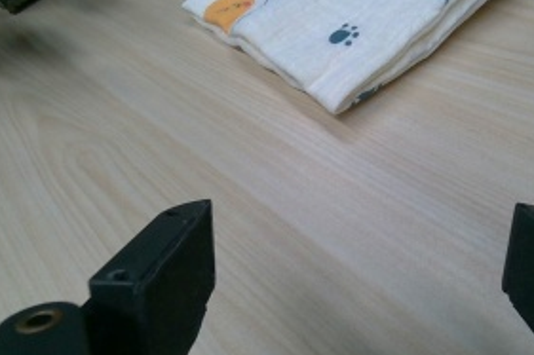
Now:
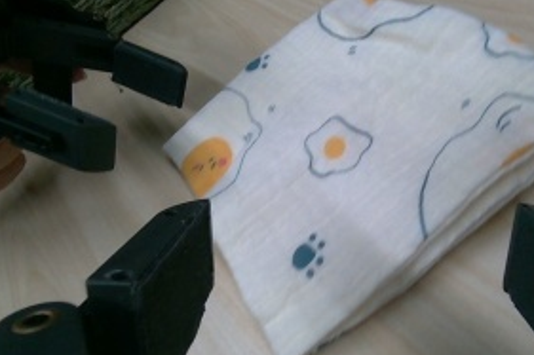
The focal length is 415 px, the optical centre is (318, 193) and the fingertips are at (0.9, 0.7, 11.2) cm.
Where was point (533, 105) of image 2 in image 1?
out of view
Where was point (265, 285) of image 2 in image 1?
[306, 56]
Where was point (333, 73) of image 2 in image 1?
out of view
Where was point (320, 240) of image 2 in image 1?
[352, 25]
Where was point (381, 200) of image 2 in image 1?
out of view
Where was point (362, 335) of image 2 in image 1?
[400, 88]
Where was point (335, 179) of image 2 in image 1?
out of view
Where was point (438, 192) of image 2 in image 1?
out of view
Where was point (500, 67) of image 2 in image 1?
out of view
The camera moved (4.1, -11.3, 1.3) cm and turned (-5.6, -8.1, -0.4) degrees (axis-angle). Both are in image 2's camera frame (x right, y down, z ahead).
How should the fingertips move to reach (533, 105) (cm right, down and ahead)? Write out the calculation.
Match in image 1: out of view, so can't triangulate
Depth ≈ 14.7 cm
Right of the camera = (x − centre x) × depth / focal length = (533 − 318) × 14.7 / 415 = 7.6 cm
Down from the camera = (y − centre y) × depth / focal length = (105 − 193) × 14.7 / 415 = -3.1 cm
From the fingertips = (right, down, depth) − fingertips = (7.6, -3.1, 14.7) − (0.9, 0.7, 11.2) = (6.7, -3.8, 3.5) cm
Between the fingers? no
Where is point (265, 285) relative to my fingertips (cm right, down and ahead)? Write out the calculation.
Match in image 1: (306, 56)
Lens distortion: small
Without the rotation = (306, 56) rotated by (5.6, 8.1, 0.4) degrees = (367, 8)
Disparity in y = 8 − 285 = -277 px
Pixels from centre = 8 − 193 = -185 px
Depth = (focal length × move down − pixels from centre × move ahead) / disparity = (415 × (-11.3) − (-185) × 1.3) / (-277) = (-4689.5 − (-240.5)) / (-277) = -4449 / (-277) = 16.1 cm
Right of the camera = (x − centre x) × depth / focal length = (265 − 318) × 16.1 / 415 = -2.1 cm
Down from the camera = (y − centre y) × depth / focal length = (285 − 193) × 16.1 / 415 = 3.6 cm
From the fingertips = (right, down, depth) − fingertips = (-2.1, 3.6, 16.1) − (0.9, 0.7, 11.2) = (-3.0, 2.9, 4.9) cm
Between the fingers? no
